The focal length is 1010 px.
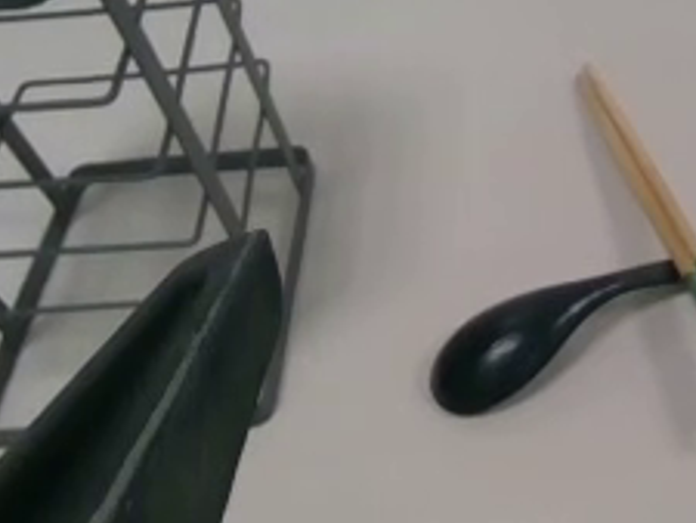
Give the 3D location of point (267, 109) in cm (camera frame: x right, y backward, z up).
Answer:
(-3.1, -44.5, 6.3)

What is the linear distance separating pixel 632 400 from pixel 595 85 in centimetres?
19.0

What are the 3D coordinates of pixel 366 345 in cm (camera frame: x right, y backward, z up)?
(0.9, -42.6, -3.4)

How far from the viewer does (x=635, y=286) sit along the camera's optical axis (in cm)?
38.9

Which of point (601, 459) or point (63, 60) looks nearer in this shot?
point (601, 459)

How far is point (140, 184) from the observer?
523 mm

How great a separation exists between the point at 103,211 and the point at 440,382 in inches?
8.03

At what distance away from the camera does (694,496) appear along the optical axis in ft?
1.129

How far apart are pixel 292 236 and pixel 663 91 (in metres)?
0.199

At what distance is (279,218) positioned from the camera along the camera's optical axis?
0.485 metres

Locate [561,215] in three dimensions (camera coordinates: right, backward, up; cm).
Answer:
(9.6, -45.3, 2.1)

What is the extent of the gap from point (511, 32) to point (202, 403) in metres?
0.482

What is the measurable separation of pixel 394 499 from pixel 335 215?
15.6 cm

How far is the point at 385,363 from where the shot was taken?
16.42 inches

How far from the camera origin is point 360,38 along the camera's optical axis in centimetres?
58.1

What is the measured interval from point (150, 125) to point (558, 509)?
1.012 feet

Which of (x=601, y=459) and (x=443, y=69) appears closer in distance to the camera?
(x=601, y=459)

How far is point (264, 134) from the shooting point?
534 millimetres

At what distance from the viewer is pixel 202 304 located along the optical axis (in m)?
0.115

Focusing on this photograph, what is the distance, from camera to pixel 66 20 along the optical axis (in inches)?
25.48
